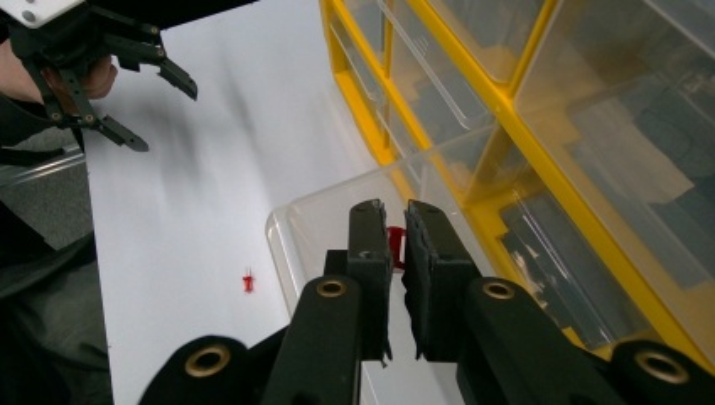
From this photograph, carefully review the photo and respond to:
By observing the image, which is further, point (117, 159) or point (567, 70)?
point (117, 159)

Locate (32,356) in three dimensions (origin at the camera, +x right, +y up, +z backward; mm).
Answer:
(-354, -168, -398)

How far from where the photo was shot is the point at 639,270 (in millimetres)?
120

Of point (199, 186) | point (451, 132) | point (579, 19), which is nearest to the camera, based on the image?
point (579, 19)

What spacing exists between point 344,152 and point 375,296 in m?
0.342

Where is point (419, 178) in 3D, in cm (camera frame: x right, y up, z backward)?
(2.8, 1.1, -16.8)

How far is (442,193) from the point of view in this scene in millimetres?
164

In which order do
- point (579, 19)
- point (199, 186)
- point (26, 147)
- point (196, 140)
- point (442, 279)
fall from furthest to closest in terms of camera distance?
point (26, 147)
point (196, 140)
point (199, 186)
point (579, 19)
point (442, 279)

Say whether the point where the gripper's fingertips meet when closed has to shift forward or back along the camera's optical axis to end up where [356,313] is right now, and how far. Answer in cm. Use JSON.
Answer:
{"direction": "back", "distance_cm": 4.9}

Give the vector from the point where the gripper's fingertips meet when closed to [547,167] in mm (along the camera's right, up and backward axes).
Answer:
(66, 20, -32)

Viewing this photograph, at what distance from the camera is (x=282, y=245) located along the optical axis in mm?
156

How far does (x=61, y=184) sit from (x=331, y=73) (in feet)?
3.714

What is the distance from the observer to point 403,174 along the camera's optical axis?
166 millimetres

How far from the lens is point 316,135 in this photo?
42.3 centimetres

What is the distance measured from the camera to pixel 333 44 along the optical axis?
397mm

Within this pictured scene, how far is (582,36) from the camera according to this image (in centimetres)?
11.2

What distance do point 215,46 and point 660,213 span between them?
1.750ft

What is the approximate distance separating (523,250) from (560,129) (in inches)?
4.42

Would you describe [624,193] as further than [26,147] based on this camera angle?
No

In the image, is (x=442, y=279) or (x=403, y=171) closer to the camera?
(x=442, y=279)

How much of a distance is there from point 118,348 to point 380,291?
1.139 ft

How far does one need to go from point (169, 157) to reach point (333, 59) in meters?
0.218

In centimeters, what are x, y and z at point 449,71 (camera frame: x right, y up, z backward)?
(4.7, 6.6, -18.6)

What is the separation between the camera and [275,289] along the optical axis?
0.341 meters

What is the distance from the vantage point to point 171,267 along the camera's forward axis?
14.08 inches

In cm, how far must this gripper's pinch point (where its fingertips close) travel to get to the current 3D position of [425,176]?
6.3

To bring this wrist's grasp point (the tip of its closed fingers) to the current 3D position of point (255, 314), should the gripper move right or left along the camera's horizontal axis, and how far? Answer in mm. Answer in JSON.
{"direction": "left", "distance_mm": 101}
